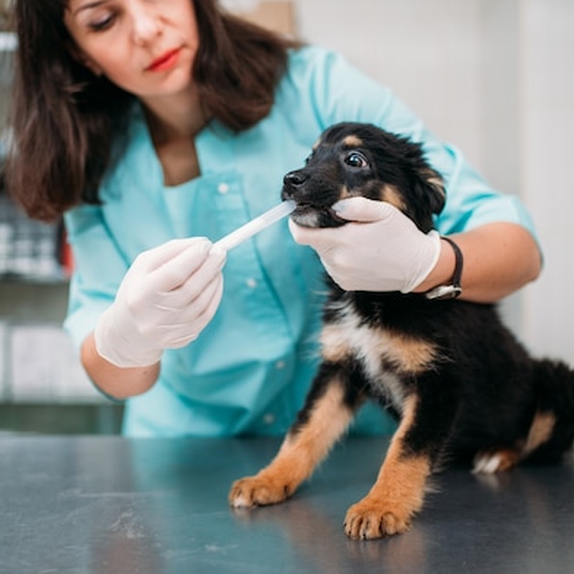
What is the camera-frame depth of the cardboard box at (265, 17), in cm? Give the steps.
Opposite edges: (238, 12), (298, 38)
Real size across the line of sight ~ 25.9 cm
Size in the image = sqrt((298 - 238)**2 + (38 - 12)**2) = 65 px
Focal length ~ 740 px
Depth = focal length * real size / size in the image = 740 * 25.9 / 65 = 294.9 cm
